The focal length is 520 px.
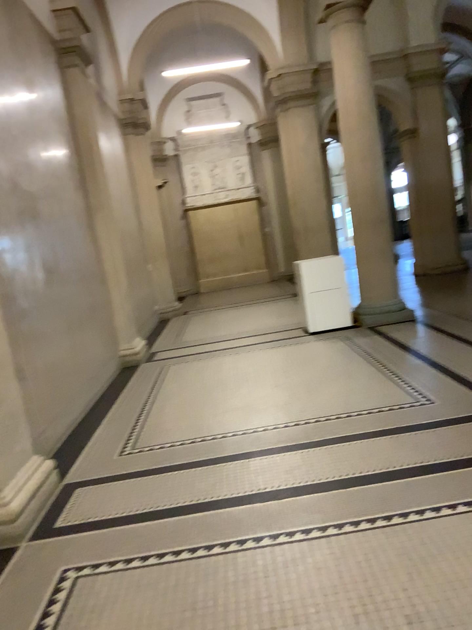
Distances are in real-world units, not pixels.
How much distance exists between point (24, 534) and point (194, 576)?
1.18 m

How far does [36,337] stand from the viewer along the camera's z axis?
4.36 metres

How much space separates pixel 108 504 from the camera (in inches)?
125

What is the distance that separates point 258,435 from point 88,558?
1573 millimetres

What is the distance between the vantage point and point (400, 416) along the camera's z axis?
3840 mm

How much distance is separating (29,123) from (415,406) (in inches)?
163

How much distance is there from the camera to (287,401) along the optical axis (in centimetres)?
457

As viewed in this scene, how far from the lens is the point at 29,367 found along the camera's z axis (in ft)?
13.6

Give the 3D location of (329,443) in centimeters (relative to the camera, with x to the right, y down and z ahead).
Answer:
(63, 88, 355)

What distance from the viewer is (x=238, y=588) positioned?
7.32 feet

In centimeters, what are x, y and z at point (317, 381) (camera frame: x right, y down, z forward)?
(76, 64, 495)

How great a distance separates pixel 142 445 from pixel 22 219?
2157 mm

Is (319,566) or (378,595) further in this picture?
(319,566)

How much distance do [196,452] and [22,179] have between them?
2776 mm

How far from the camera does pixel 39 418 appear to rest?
4.25 metres

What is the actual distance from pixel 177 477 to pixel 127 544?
2.33 feet

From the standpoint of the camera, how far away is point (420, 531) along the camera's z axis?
2400 millimetres

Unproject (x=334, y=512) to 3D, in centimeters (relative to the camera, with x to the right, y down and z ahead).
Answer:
(50, 101, 268)

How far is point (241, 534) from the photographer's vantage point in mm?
2615
